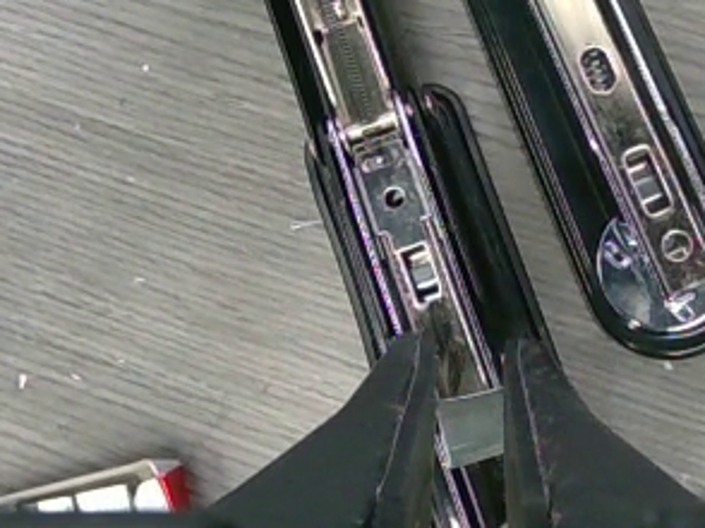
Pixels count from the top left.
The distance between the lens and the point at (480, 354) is 0.180 m.
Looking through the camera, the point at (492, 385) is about 0.179 m away.
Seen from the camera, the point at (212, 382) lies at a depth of 0.222 m.
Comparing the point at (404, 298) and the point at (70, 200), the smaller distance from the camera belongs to the point at (404, 298).
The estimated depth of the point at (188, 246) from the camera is 0.223 m.
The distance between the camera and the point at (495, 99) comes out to 0.207 m.
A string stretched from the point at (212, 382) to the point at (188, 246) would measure 0.032 m.
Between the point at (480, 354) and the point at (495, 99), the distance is 0.061 m.
